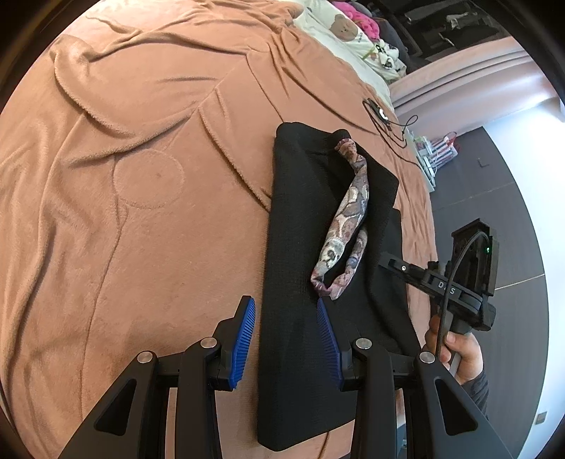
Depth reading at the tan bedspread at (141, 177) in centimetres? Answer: 12.7
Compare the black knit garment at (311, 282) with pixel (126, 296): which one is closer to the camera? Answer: pixel (126, 296)
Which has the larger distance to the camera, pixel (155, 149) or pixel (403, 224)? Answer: pixel (403, 224)
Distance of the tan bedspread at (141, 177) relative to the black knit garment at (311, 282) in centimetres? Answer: 15.7
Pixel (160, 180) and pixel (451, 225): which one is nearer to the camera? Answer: pixel (160, 180)
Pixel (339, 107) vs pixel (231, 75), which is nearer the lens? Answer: pixel (231, 75)
